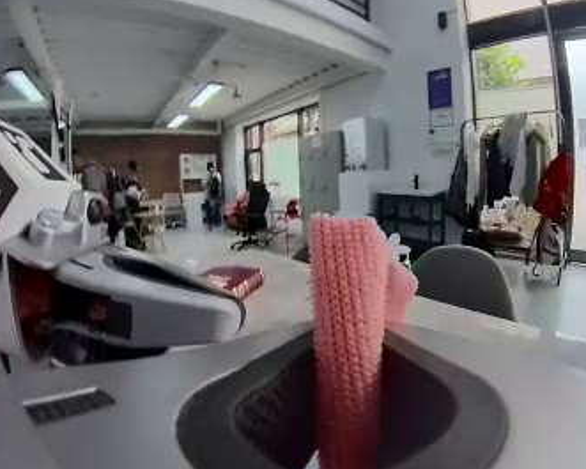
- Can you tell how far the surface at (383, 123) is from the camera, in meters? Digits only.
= 3.100
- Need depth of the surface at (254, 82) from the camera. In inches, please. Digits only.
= 158.6
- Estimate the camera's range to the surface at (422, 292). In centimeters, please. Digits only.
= 74.7
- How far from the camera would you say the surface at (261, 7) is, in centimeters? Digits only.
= 187.0
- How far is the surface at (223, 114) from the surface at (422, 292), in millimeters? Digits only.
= 5273
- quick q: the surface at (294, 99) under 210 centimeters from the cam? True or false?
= False.
